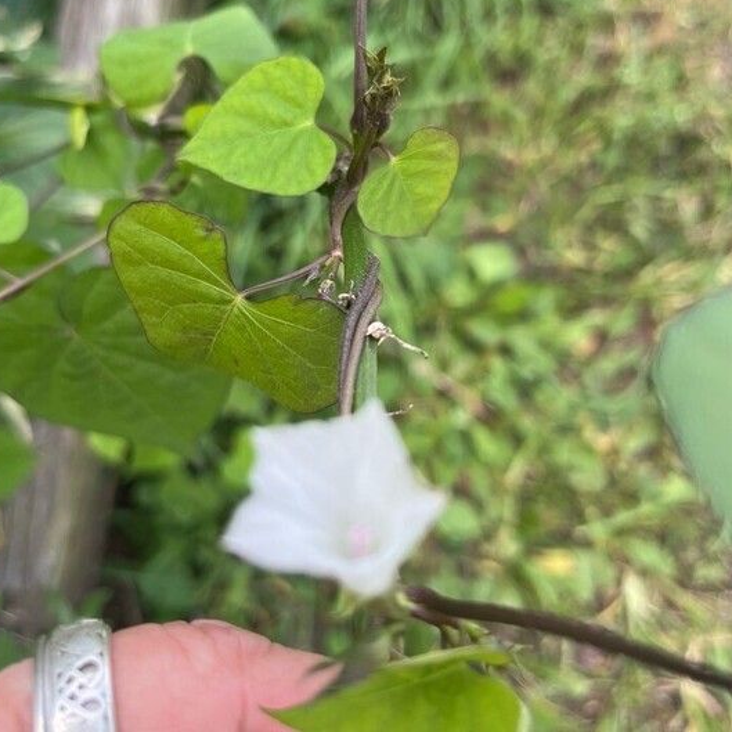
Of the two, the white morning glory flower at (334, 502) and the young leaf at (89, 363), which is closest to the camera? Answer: That's the white morning glory flower.
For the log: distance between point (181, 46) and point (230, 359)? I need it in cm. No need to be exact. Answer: 6 cm
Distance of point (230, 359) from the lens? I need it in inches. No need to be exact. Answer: Roughly 6 in from the viewpoint.
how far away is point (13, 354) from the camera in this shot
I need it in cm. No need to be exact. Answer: Approximately 19 cm.
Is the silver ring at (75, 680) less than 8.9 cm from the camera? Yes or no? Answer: No
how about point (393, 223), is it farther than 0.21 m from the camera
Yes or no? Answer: No
